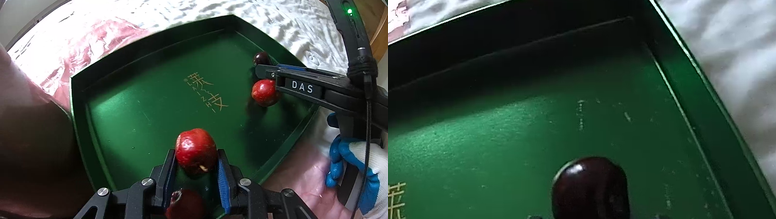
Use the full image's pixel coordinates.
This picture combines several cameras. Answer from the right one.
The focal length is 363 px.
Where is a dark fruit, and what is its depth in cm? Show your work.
Position in the image: (590, 200)
Opposite edges: (552, 213), (630, 205)
Span in pixels = √((630 - 552)² + (213 - 205)²) = 78 px
True span ≈ 2.8 cm
Distance from the camera = focal length × true span / span in pixels = 363 × 2.8 / 78 = 13.0 cm
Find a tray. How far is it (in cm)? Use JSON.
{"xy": [467, 149], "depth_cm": 16.7}
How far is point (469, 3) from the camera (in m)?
0.237
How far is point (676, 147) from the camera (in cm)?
15.3
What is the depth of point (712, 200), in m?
0.135
